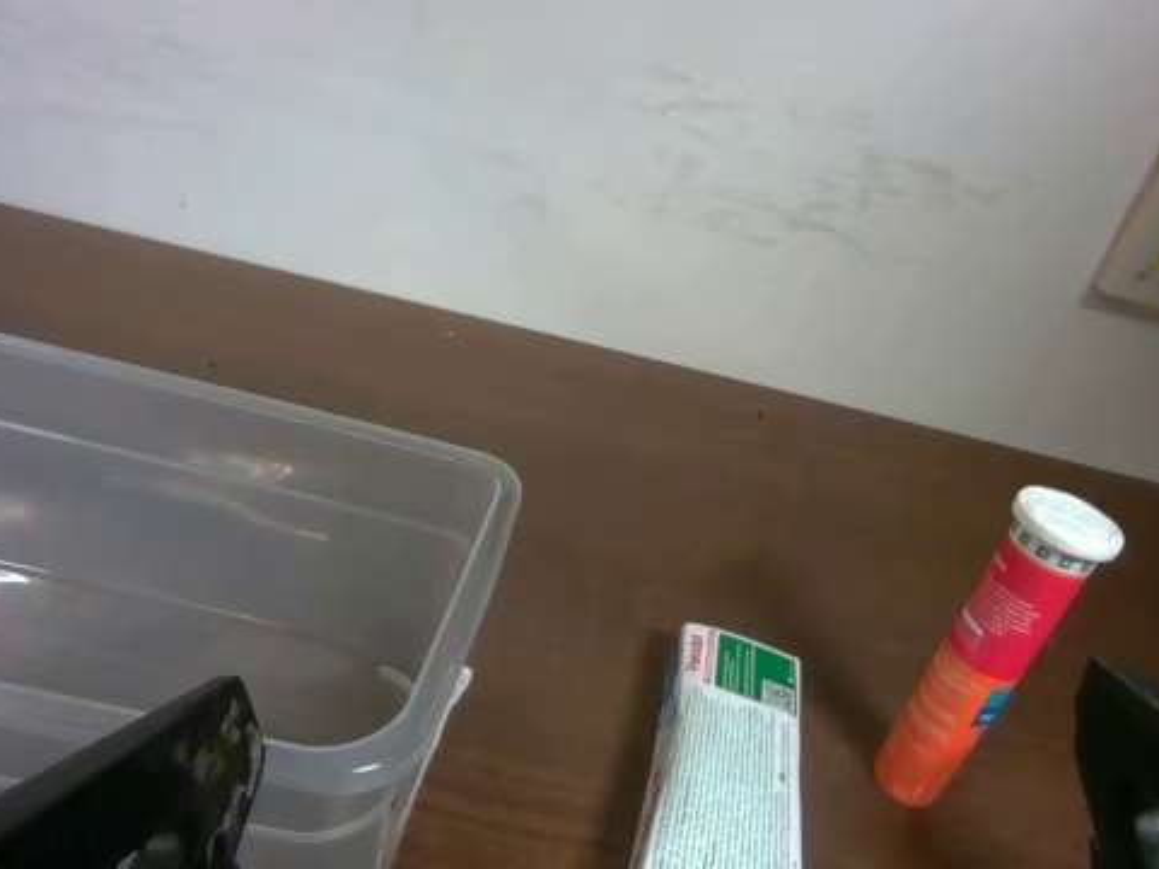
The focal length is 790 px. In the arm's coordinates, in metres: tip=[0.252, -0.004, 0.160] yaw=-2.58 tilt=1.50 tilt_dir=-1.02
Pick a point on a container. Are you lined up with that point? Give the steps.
Container: pixel (150, 532)
Where the gripper would land if it went straight down: below the picture
Error right in the picture: about -0.155 m
Error up in the picture: about 0.170 m
Picture right, in the arm's axes = (cos(yaw), sin(yaw)) = (cos(-2.58), sin(-2.58)) = (-0.846, -0.533)
Picture up, in the arm's axes = (-sin(yaw), cos(yaw)) = (0.533, -0.846)
Move = error right * picture right + error up * picture up = -0.155 * (-0.846, -0.533) + 0.170 * (0.533, -0.846) = (0.222, -0.061) m
Goal = tip + move = (0.252, -0.004) + (0.222, -0.061) = (0.474, -0.065) m
Distance to move = sqrt(0.222^2 + (-0.061)^2) = 0.230 m
Lined up (within 0.02 m)? 0.230 >= 0.02, so no
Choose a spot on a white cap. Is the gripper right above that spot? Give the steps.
White cap: pixel (1063, 520)
Where the gripper would land if it went straight down: below the picture
Error right in the picture: about 0.149 m
Error up in the picture: about 0.143 m
Picture right, in the arm's axes = (cos(yaw), sin(yaw)) = (cos(-2.58), sin(-2.58)) = (-0.846, -0.533)
Picture up, in the arm's axes = (-sin(yaw), cos(yaw)) = (0.533, -0.846)
Move = error right * picture right + error up * picture up = 0.149 * (-0.846, -0.533) + 0.143 * (0.533, -0.846) = (-0.050, -0.200) m
Goal = tip + move = (0.252, -0.004) + (-0.050, -0.200) = (0.202, -0.204) m
Distance to move = sqrt((-0.050)^2 + (-0.200)^2) = 0.206 m
Lined up (within 0.02 m)? 0.206 >= 0.02, so no
